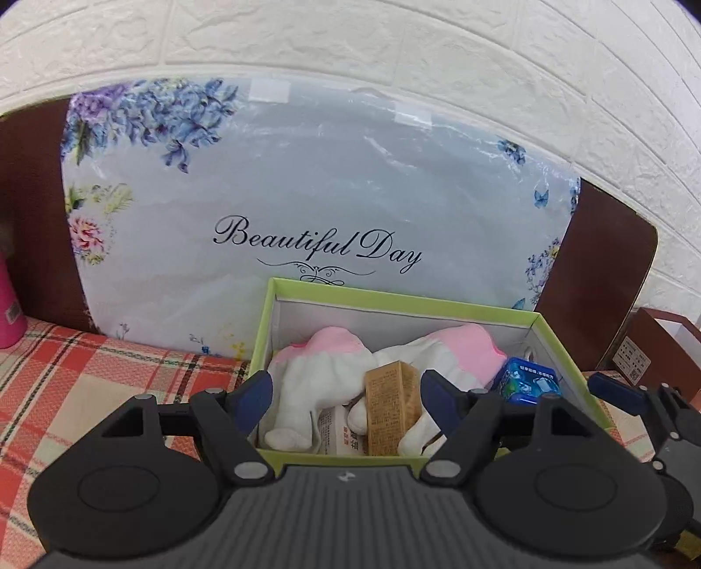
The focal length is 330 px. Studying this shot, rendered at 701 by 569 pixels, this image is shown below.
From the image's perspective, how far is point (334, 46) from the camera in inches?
7.75

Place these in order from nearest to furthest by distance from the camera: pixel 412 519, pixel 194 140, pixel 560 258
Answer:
pixel 412 519 < pixel 194 140 < pixel 560 258

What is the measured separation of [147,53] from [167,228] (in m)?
0.16

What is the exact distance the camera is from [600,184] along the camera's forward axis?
267 millimetres

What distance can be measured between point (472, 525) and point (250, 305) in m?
0.27

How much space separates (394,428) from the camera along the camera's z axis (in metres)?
0.19

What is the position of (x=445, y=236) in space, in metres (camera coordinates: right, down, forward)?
(0.084, -0.051, 0.265)

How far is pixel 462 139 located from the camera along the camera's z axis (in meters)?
0.22

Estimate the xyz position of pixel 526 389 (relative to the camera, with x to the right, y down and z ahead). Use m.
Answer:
(0.146, 0.075, 0.227)

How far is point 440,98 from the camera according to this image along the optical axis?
0.22 meters

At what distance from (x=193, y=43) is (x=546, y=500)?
320mm

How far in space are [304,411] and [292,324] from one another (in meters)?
0.11

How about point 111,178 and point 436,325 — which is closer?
point 111,178

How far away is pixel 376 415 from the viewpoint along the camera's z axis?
0.20 metres

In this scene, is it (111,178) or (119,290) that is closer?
(111,178)

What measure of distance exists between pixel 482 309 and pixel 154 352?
0.33 metres

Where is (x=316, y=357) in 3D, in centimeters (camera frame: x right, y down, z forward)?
(-2.2, 4.4, 23.3)

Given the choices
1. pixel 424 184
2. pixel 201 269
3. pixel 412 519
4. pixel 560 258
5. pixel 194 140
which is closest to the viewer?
pixel 412 519

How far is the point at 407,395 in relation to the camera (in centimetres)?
20.7

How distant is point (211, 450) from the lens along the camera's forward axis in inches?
2.72

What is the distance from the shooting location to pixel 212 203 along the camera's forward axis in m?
0.23

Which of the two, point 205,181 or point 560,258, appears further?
point 560,258

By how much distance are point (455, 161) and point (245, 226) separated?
0.17 metres
